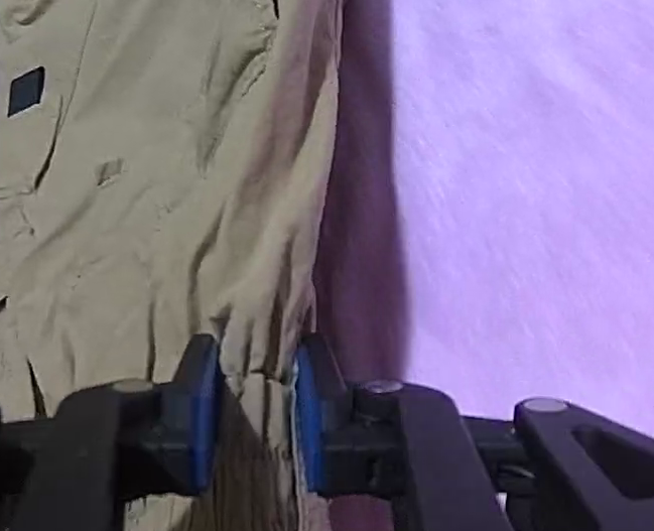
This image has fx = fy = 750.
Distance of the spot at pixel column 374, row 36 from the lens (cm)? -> 24.8
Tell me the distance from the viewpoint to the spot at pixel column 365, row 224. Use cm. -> 23.4
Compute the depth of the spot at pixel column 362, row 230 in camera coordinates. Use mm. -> 235
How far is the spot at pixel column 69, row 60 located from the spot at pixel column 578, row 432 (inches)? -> 10.8
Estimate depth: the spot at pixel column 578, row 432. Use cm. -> 8.7
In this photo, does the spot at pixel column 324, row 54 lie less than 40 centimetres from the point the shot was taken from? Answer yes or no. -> Yes.
